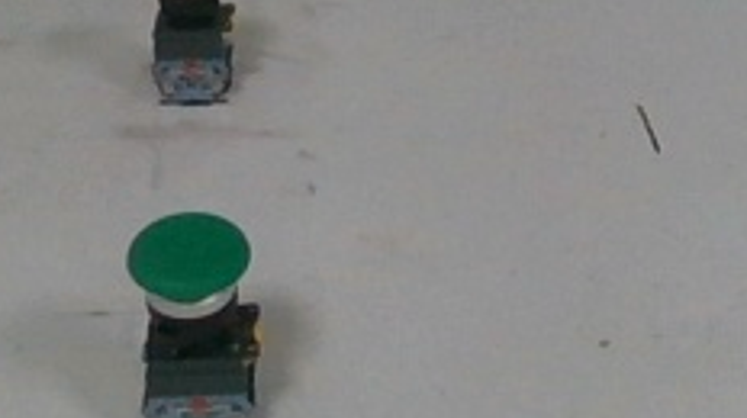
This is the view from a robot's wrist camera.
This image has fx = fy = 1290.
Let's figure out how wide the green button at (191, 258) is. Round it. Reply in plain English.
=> Edge to edge, the green button at (191, 258) spans 4 cm.
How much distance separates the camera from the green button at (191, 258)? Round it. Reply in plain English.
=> Along the camera's viewing axis, the green button at (191, 258) is 40 cm out.
